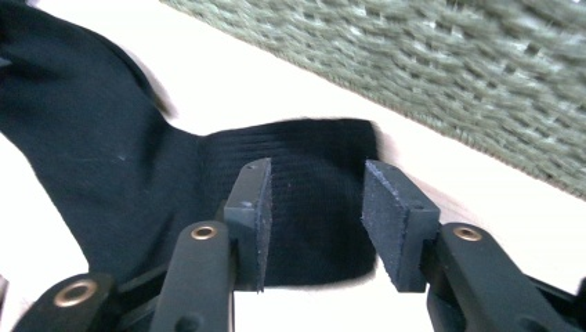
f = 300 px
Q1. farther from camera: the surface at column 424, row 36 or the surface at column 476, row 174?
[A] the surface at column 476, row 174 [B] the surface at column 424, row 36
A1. A

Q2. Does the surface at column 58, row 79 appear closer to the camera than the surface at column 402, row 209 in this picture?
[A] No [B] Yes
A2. A

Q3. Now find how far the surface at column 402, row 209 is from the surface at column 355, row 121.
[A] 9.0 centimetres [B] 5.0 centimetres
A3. A

